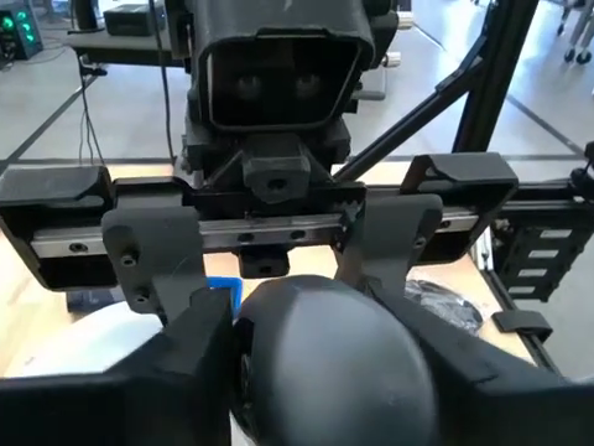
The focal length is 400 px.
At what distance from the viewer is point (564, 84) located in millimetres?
3555

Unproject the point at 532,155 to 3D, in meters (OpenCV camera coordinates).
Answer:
(1.410, -0.406, 2.522)

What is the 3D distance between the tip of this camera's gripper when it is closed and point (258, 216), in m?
0.049

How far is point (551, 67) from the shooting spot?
3.929 m

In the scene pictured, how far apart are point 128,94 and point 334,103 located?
11.447 feet

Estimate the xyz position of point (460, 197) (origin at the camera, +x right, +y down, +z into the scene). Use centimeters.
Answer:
(6.4, -1.0, 16.4)

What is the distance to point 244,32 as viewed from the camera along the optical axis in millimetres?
104

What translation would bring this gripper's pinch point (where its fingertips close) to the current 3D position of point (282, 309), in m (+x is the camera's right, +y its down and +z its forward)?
(-0.004, -0.004, -0.035)

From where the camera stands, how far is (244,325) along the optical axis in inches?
3.40

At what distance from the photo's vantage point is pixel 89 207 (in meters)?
0.125

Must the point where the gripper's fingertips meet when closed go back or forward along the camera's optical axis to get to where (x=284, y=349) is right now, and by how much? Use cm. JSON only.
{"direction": "back", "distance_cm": 4.3}

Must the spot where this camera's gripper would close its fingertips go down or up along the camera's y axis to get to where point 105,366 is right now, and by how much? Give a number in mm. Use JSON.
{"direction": "down", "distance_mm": 46}

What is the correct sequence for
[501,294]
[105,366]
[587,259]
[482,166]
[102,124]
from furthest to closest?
[102,124]
[587,259]
[501,294]
[105,366]
[482,166]

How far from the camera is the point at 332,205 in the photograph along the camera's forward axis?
0.154m

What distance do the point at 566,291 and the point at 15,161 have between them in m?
2.947

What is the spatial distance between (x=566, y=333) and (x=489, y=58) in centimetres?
131.8

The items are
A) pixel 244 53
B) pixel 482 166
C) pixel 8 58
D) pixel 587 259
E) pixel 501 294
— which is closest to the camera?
pixel 244 53

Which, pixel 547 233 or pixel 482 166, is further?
pixel 547 233

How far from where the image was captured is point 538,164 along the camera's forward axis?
2.437 m

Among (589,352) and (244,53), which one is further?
(589,352)

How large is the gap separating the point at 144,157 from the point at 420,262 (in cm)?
241.5

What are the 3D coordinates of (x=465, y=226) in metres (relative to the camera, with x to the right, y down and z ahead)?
(0.069, 0.001, 0.171)

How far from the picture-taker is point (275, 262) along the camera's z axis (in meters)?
0.162

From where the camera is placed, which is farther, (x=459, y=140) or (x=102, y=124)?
(x=102, y=124)

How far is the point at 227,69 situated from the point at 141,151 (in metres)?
2.514

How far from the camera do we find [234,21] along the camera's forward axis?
0.105 metres

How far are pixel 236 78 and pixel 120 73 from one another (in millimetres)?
4060
